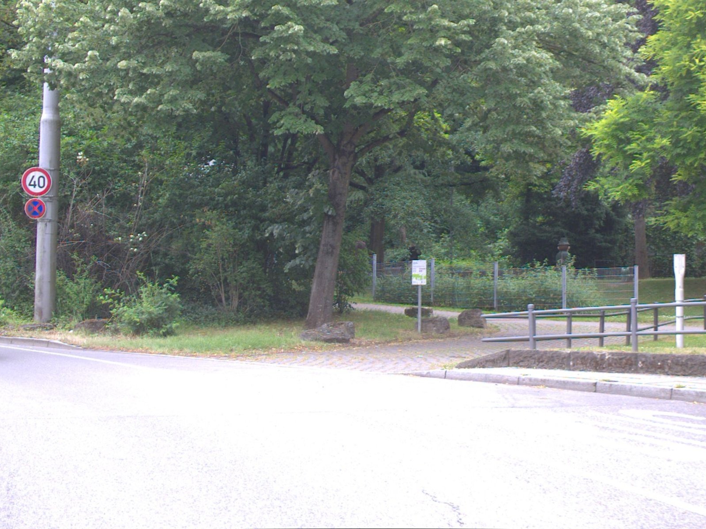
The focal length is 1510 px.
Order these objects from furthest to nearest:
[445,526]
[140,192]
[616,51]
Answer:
[140,192]
[616,51]
[445,526]

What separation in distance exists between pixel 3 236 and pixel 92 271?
121 inches

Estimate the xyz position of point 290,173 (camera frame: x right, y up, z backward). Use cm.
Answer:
(-155, 222, -3732)

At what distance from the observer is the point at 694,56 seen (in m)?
23.7

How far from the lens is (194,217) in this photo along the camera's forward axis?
33.6 metres

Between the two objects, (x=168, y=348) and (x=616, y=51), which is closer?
(x=168, y=348)

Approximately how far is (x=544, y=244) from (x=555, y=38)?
98.5ft

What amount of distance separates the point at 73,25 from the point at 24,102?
10.2 metres

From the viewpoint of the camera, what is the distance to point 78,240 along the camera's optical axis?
1274 inches

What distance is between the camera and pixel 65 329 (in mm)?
29927

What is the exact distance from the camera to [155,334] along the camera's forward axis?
2806cm

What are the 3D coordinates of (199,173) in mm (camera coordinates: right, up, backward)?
(-3386, 1981, -33322)

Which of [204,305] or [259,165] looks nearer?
[204,305]

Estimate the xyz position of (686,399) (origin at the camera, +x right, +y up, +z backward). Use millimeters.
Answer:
(3604, -1450, -16306)

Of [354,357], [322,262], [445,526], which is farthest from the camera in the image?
[322,262]

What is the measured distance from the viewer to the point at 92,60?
27.4 m

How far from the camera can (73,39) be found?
2748 centimetres

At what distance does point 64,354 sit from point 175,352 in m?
1.86

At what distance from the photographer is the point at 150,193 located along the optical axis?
111 feet

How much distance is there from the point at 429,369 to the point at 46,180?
11.7 meters

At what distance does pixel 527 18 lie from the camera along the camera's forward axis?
28.8 metres

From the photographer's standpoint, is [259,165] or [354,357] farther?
[259,165]

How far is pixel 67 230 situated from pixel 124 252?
673cm
